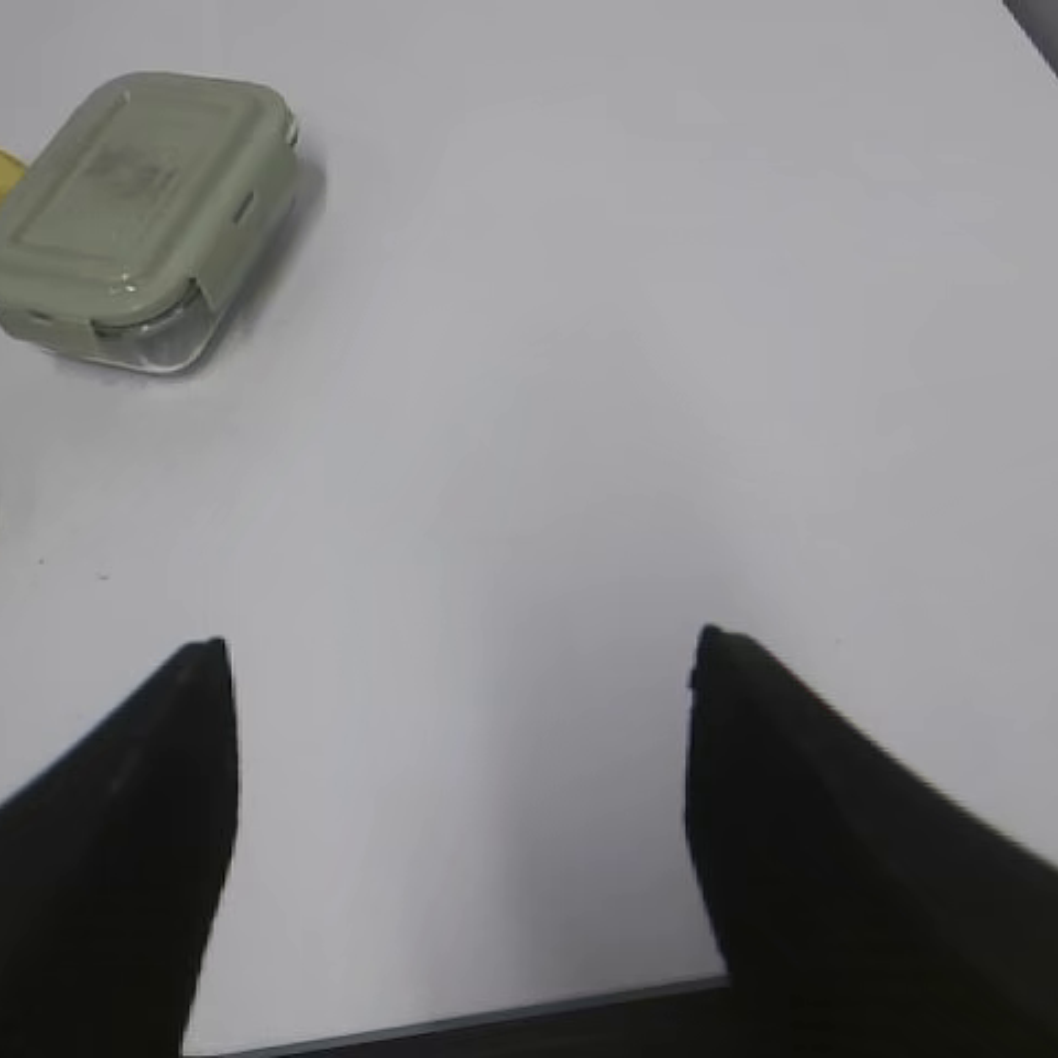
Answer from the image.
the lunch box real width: 104 mm
